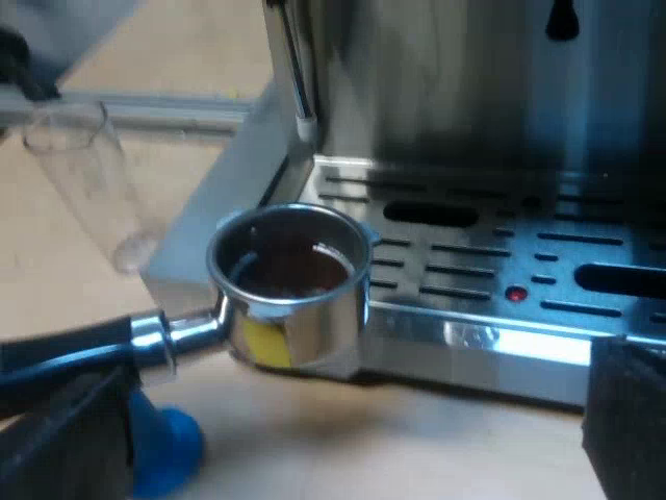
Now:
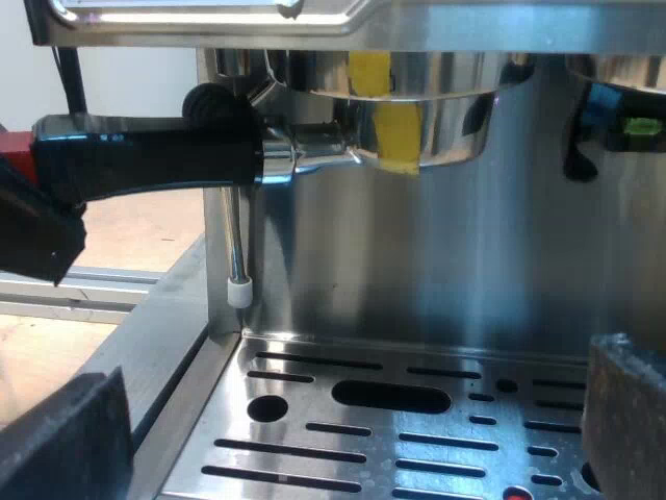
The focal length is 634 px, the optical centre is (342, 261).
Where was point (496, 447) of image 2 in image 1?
[509, 254]
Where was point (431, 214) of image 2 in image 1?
[466, 52]
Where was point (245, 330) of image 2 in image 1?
[317, 157]
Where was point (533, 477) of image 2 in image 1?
[533, 278]
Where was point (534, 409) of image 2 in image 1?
[549, 222]
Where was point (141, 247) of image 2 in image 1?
[238, 70]
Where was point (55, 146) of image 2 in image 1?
moved
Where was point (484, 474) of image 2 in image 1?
[494, 275]
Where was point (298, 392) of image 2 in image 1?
[356, 211]
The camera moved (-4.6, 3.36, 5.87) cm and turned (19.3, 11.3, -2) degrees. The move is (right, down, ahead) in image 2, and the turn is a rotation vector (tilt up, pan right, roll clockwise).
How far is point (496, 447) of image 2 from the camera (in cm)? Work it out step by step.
In image 1: (509, 254)
Lens distortion: small
With the camera's turn undone = (509, 254) rotated by (-19.3, -11.3, 2) degrees = (381, 476)
Shift in x = 381 - 496 = -115 px
Pixels from centre = 381 - 342 = 39 px
Depth = (focal length * move right - pixels from centre * move ahead) / shift = (634 * (-4.6) - 39 * 5.87) / (-115) = (-2916.4 - 228.93) / (-115) = -3145.33 / (-115) = 27.4 cm
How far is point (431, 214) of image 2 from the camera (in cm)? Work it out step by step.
In image 1: (466, 52)
Lens distortion: small
With the camera's turn undone = (466, 52) rotated by (-19.3, -11.3, 2) degrees = (339, 277)
Shift in x = 339 - 431 = -92 px
Pixels from centre = 339 - 342 = -3 px
Depth = (focal length * move right - pixels from centre * move ahead) / shift = (634 * (-4.6) - (-3) * 5.87) / (-92) = (-2916.4 - (-17.61)) / (-92) = -2898.79 / (-92) = 31.5 cm
